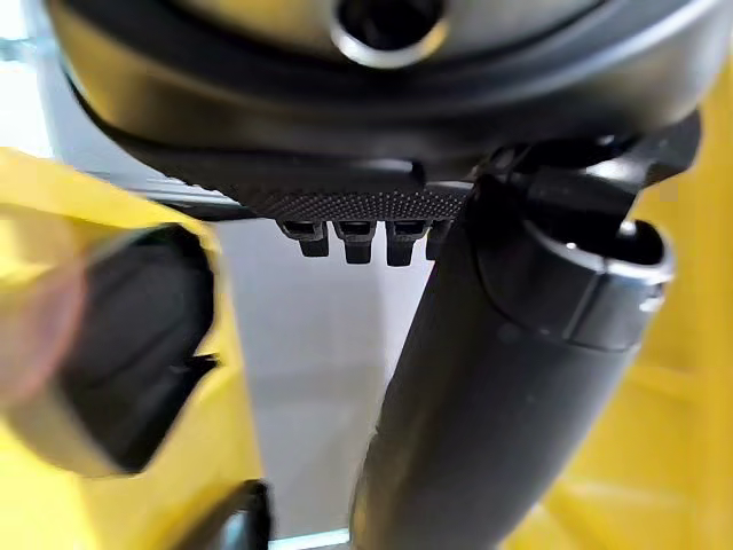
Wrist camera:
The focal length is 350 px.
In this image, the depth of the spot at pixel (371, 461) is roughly 85 millimeters.
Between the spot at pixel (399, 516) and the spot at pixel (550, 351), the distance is 53 millimeters.
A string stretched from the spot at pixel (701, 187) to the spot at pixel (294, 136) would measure 184 millimeters.
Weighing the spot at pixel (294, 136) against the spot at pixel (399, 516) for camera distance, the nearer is the spot at pixel (294, 136).
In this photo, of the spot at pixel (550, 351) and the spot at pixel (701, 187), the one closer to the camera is the spot at pixel (550, 351).
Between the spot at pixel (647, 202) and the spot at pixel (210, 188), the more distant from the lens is the spot at pixel (647, 202).
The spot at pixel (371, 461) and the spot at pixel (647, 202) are 170 millimeters apart.
